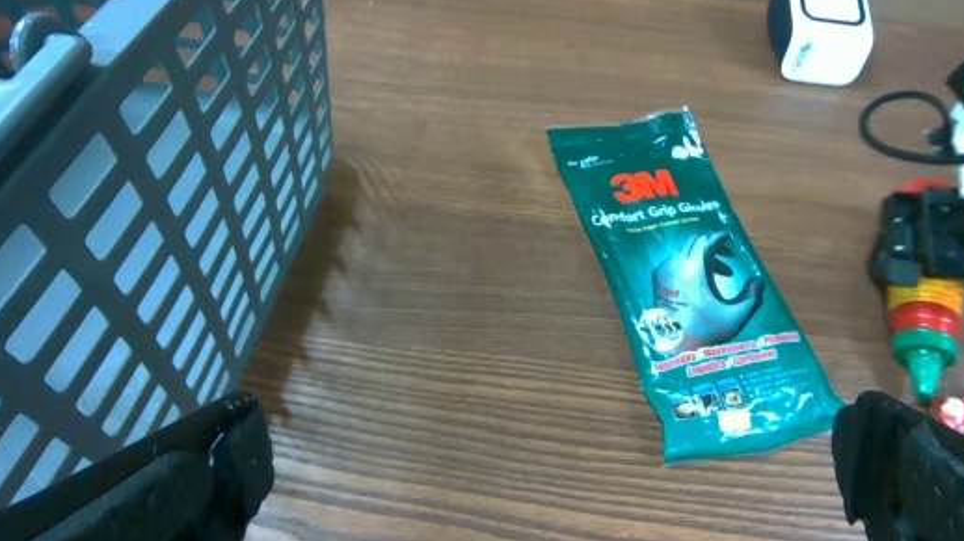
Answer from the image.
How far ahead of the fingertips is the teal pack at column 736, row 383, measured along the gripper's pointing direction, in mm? Roughly 234 millimetres
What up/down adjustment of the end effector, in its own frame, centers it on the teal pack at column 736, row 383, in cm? Down 20 centimetres
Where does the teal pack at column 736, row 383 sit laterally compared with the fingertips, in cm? Right 11 centimetres
